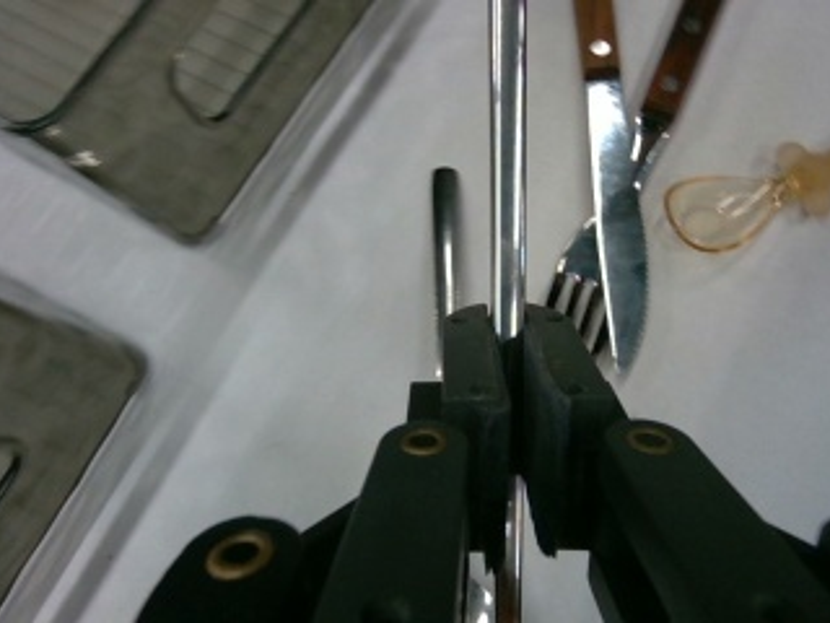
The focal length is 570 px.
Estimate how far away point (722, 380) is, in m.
0.178
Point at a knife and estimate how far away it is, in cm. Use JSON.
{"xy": [626, 151], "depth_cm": 19.5}
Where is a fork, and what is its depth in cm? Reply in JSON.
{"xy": [577, 299], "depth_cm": 18.7}
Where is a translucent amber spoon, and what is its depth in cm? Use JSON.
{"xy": [722, 208], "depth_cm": 19.3}
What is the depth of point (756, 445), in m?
0.172
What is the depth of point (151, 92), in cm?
15.3
